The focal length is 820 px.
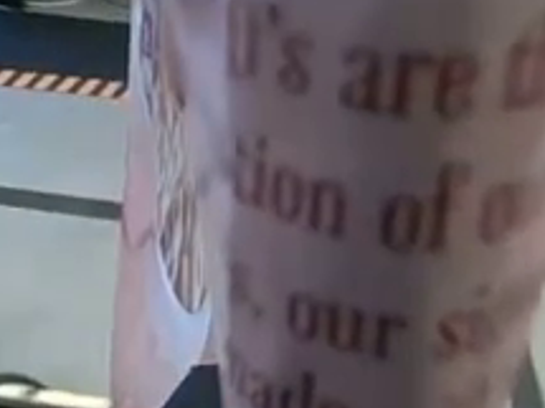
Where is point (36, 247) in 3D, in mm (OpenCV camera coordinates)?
(-557, 101, 1887)

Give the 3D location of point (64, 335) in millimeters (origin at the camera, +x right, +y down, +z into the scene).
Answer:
(-438, 277, 1678)

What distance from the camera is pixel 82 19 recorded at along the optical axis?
2904mm

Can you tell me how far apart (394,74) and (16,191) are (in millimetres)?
2102

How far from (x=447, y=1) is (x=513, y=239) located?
0.016 meters

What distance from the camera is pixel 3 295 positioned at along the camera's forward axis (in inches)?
68.69

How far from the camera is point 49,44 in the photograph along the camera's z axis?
2725 millimetres

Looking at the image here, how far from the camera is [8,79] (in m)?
2.499

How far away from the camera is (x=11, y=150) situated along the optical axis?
7.181ft

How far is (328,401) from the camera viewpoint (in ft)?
0.191

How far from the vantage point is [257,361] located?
0.197 feet

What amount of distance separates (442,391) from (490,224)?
1.2 centimetres

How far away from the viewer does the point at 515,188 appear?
5.4cm

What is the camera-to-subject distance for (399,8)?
1.98 inches

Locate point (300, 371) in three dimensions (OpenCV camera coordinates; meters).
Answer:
(0.002, 0.012, 0.059)
